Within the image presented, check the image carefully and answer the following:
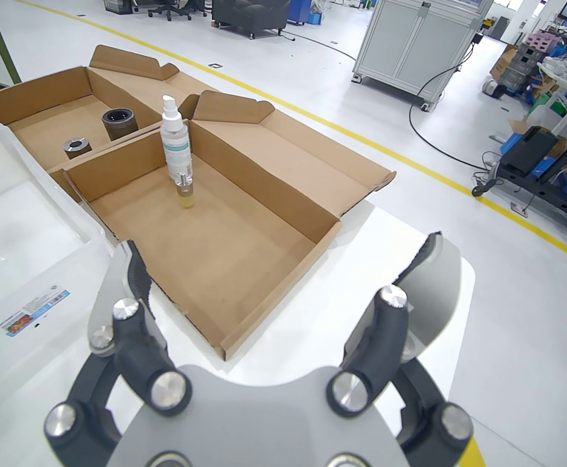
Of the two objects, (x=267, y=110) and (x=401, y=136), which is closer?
(x=267, y=110)

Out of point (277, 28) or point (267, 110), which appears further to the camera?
point (277, 28)

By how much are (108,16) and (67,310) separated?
463.1 centimetres

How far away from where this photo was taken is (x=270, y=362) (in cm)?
27.7

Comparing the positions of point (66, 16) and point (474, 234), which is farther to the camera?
point (66, 16)

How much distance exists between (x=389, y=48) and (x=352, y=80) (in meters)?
0.48

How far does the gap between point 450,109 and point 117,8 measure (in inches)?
186.14

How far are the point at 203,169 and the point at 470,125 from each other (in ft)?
10.33

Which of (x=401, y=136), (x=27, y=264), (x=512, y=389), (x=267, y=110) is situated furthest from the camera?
(x=401, y=136)

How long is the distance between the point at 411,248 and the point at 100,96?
73.8 cm

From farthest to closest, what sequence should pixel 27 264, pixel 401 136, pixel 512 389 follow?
pixel 401 136 → pixel 512 389 → pixel 27 264

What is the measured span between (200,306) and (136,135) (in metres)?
0.29

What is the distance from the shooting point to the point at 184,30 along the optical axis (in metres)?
2.93

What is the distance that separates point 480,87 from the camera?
3.57 metres

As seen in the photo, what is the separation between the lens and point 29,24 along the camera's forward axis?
2.40 metres

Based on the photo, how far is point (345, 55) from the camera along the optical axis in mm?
3406

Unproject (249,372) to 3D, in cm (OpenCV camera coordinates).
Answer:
(-4.0, 15.4, 26.7)

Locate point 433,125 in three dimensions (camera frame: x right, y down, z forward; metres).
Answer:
(1.452, -1.044, 2.307)

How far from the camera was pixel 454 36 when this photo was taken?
2.03 meters

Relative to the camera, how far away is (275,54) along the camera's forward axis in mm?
2860

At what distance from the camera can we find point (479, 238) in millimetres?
1420

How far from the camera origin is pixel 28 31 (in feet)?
7.37

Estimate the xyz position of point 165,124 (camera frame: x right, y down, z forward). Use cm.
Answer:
(-17.2, -15.7, 33.0)
